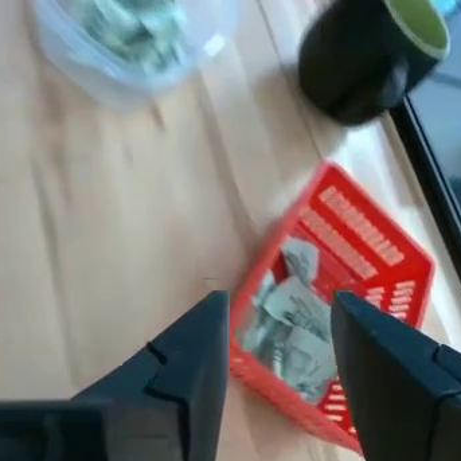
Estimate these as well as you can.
Query: Identify whether the red bin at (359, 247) is left or right of the gripper in the image. Answer in a sentence.
Result: The lateral correction needed for the red bin is to the right.
Query: In this wrist-cam shot, is the dark green mug right of the fingers?
Result: Yes.
Query: Tell me whether the jaws would still fall short of the red bin once pushed 50 cm along their axis.
Result: No.
Query: Is the dark green mug beyond where the jaws end up after a 10 cm advance along their pointing direction?
Result: Yes.
Query: In the wrist camera image, does the gripper need to move up or down to point straight at the dark green mug? Answer in a sentence.
Result: In the gripper's camera frame, the direction toward the dark green mug is up.
